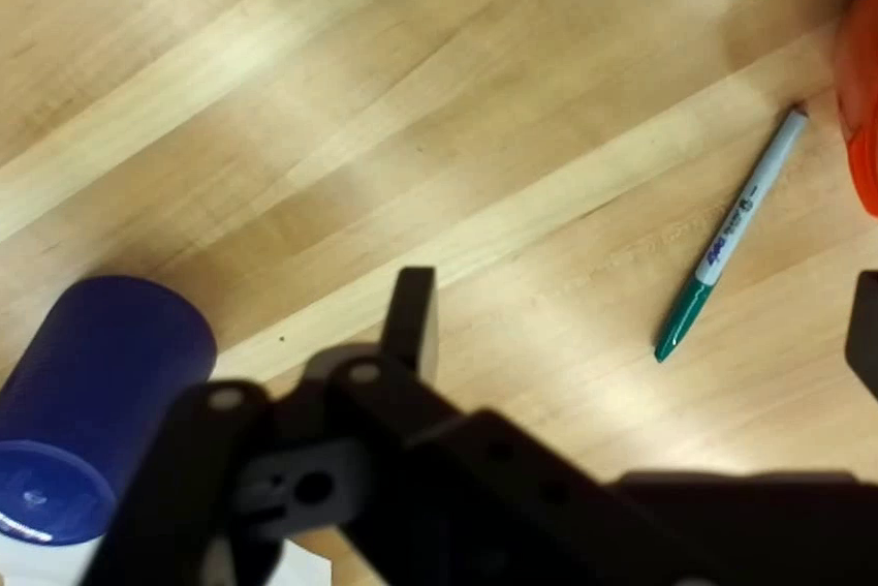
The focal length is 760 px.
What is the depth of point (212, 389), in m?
0.10
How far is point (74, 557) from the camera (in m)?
0.45
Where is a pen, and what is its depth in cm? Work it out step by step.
Location: (695, 293)
Opposite edges: (656, 357), (803, 111)
Size in pixels = √((803 − 656)² + (357 − 111)²) = 287 px
Real size ≈ 13.6 cm
Depth = focal length × real size / size in pixels = 760 × 13.6 / 287 = 36.0 cm
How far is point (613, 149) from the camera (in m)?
0.33
